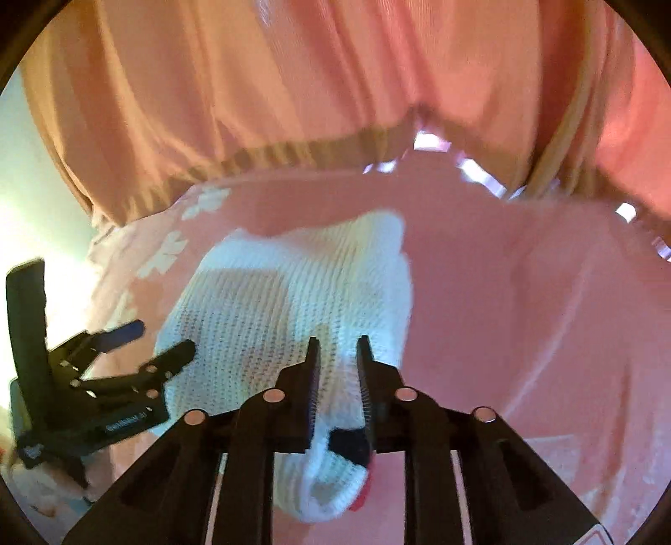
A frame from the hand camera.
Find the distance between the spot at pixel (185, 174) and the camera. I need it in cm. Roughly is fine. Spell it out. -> forty-three centimetres
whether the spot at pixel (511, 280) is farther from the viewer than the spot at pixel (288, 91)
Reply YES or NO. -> NO
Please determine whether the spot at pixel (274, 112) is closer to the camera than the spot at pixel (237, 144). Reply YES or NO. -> YES
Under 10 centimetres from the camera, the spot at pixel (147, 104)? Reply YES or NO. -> NO
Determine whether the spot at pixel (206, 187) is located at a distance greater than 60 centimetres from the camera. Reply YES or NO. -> NO
